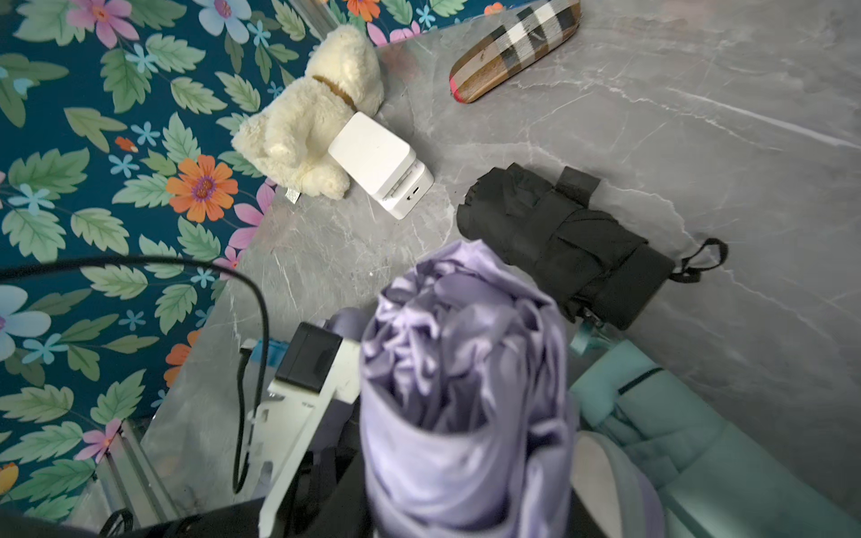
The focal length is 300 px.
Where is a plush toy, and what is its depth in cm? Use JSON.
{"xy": [285, 137], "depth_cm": 35.4}
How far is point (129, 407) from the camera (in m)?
0.469
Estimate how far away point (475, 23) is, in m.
0.450
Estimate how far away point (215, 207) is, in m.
0.516
